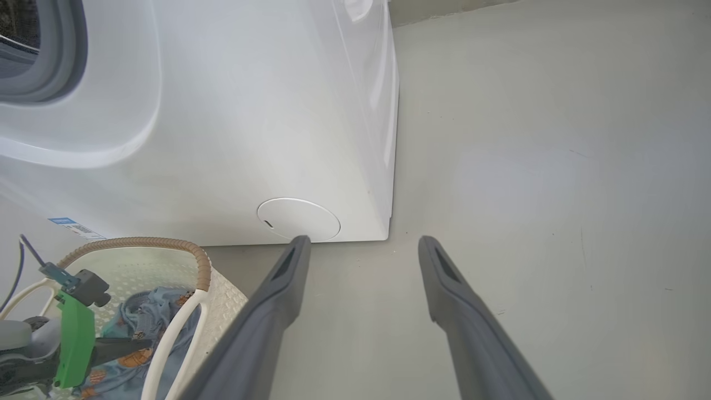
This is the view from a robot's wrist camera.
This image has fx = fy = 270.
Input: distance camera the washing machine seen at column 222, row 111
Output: Roughly 21.1 cm from the viewpoint.
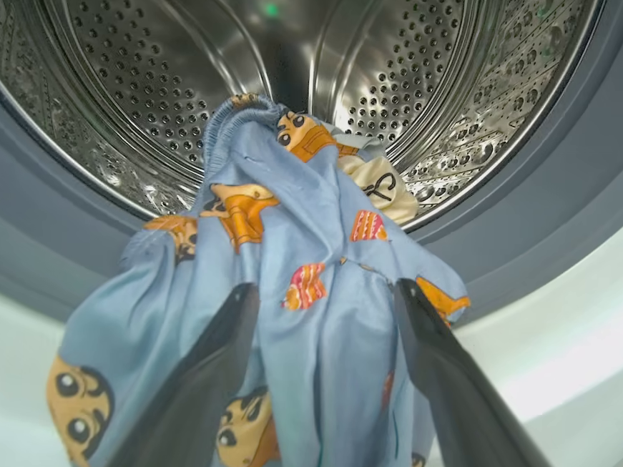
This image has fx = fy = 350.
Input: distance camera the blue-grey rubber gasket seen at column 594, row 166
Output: Roughly 14.5 cm from the viewpoint.
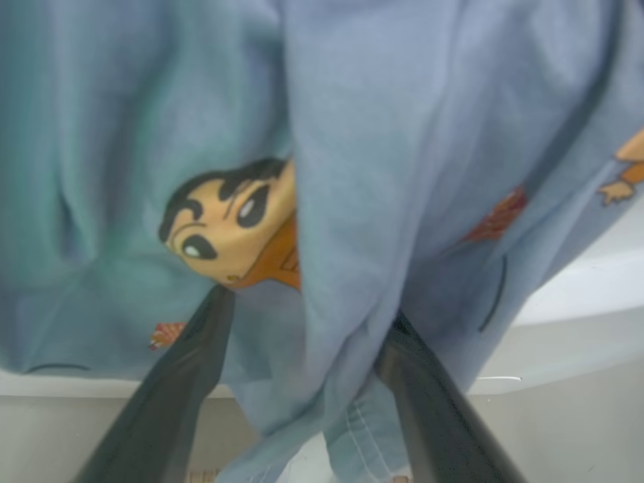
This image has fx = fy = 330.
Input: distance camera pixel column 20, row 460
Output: Roughly 24.5 cm from the viewpoint.
